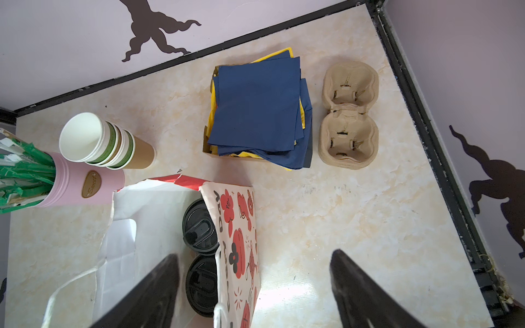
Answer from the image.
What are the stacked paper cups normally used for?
Holding drinks

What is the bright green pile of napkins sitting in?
The napkins are dark blue; a yellow holder.

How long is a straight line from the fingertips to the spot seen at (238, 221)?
Approximately 178 mm.

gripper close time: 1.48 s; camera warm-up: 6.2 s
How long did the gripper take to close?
The gripper took 1.48 s to close.

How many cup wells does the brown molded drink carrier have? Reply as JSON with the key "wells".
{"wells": 2}

